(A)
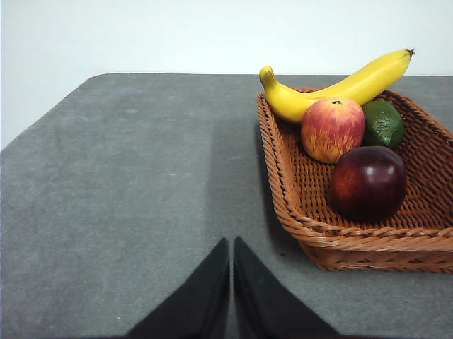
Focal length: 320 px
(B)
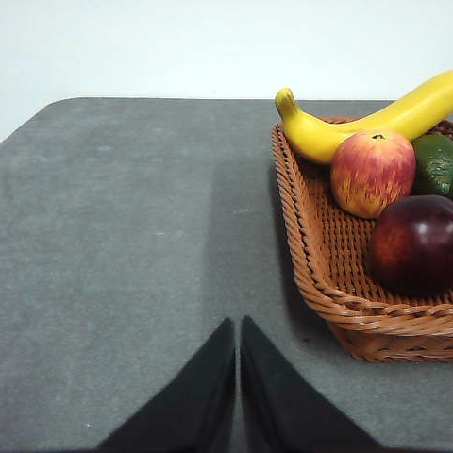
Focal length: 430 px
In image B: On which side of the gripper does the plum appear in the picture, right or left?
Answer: right
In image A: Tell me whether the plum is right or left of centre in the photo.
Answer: right
